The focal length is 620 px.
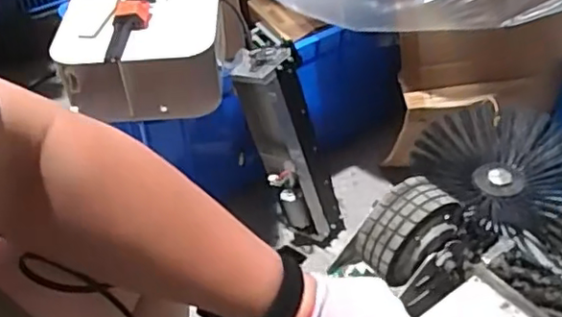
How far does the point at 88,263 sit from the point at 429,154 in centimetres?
49.6

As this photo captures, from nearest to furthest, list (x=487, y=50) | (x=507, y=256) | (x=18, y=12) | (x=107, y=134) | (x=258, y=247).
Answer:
1. (x=107, y=134)
2. (x=258, y=247)
3. (x=507, y=256)
4. (x=487, y=50)
5. (x=18, y=12)

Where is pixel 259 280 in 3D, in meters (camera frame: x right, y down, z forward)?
(-0.016, 0.088, 0.445)

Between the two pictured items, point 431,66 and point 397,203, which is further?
point 431,66

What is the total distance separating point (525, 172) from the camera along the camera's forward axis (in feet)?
2.590

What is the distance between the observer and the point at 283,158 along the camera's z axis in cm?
105.3

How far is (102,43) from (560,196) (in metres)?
0.654

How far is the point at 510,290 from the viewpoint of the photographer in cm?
64.9

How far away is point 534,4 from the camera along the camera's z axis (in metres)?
0.956

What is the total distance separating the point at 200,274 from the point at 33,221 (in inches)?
4.66

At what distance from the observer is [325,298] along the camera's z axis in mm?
477

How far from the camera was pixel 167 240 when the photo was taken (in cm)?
42.2

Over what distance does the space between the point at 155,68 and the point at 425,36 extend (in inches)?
17.40

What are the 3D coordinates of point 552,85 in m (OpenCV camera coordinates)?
(0.471, -0.127, 1.082)

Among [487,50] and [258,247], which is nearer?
[258,247]

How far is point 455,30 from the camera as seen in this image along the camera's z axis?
99.7 centimetres

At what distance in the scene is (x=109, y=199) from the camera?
40.2cm

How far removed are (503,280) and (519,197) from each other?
0.458 feet

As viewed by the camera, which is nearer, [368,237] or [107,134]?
[107,134]

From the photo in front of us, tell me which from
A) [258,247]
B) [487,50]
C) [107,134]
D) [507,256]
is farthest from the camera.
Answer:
[487,50]

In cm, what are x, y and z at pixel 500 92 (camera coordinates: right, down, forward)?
(37.5, -11.3, 106.6)

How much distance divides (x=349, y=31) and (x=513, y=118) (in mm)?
351

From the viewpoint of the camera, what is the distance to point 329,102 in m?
1.196
